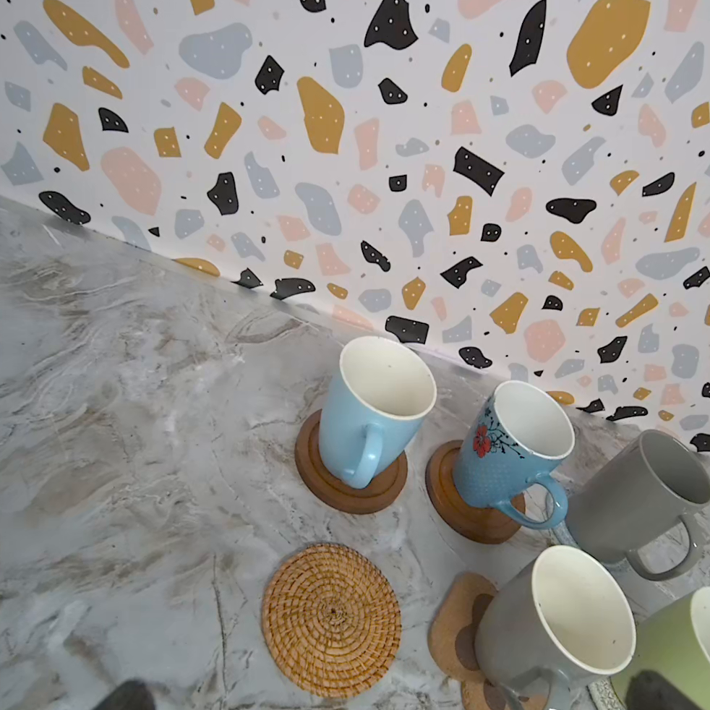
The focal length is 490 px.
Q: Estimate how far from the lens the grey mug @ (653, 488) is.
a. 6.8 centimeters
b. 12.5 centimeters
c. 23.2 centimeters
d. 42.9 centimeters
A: d
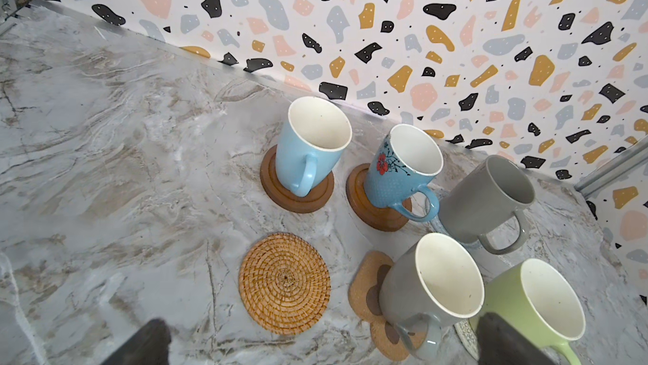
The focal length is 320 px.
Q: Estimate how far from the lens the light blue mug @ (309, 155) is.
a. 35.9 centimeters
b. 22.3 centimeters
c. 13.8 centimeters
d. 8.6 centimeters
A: a
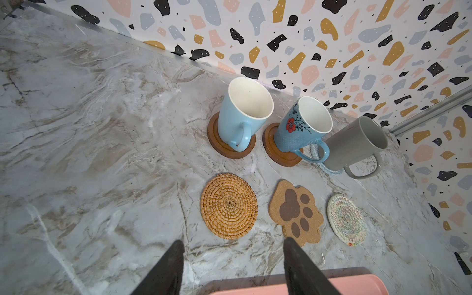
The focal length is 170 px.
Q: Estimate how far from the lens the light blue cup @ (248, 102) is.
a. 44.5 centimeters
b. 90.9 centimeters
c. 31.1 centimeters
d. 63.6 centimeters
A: c
